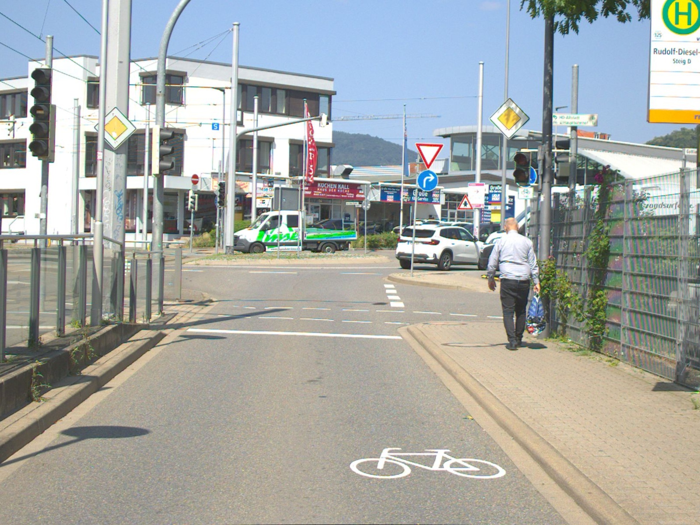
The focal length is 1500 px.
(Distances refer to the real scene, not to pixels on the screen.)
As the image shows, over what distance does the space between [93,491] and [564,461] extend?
301cm

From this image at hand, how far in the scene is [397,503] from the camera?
27.6ft

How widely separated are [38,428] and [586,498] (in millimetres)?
4196

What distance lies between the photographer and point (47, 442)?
1080 cm

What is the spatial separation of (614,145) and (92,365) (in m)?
13.6

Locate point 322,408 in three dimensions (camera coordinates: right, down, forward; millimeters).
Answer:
(-239, 1241, 12849)

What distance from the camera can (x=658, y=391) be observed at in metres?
13.8

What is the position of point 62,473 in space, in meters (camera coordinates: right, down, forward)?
(-1.80, 1.31, 9.36)

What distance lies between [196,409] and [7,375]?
1926mm

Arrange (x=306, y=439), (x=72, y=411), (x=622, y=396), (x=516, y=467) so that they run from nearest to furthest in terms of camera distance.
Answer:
(x=516, y=467)
(x=306, y=439)
(x=72, y=411)
(x=622, y=396)

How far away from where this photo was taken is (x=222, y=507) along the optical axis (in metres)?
8.25

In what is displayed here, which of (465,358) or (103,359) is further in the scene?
(465,358)

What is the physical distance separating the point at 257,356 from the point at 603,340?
4426 mm

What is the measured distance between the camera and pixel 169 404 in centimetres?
1305

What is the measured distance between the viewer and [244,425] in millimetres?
11812

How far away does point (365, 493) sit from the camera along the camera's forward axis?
28.5ft

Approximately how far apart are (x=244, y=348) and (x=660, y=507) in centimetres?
1106

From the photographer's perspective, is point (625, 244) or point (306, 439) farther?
point (625, 244)

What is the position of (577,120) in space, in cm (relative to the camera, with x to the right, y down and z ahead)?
(389, -242, 2565)

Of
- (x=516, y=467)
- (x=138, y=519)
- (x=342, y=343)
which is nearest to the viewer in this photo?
(x=138, y=519)

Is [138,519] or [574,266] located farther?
[574,266]

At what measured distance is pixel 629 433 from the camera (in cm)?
1094

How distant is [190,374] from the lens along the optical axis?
51.4ft
